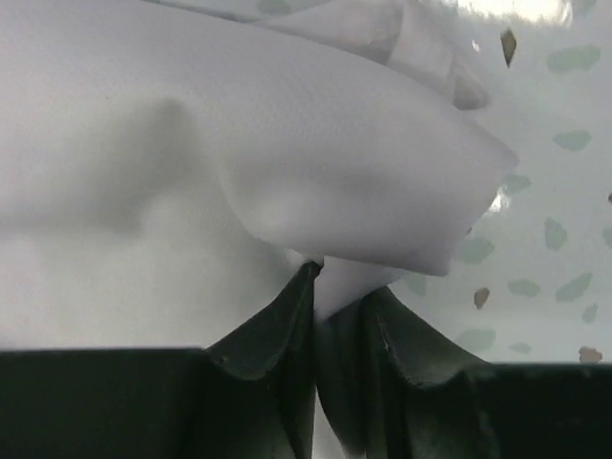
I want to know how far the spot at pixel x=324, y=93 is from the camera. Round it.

It's about 12 centimeters away.

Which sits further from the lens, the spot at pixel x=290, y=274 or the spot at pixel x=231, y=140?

the spot at pixel x=290, y=274

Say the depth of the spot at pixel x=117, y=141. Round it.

I'd estimate 13 centimeters.

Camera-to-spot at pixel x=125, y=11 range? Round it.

12 centimeters from the camera.

